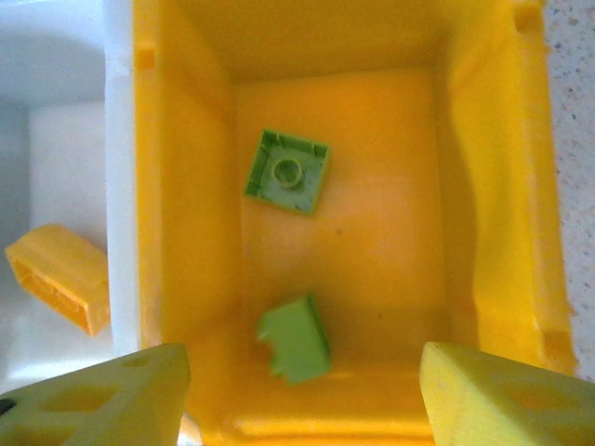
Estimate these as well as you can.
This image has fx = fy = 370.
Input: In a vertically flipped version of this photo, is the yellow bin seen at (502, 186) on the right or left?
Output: Right.
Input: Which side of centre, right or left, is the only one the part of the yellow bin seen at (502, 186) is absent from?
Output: Left.
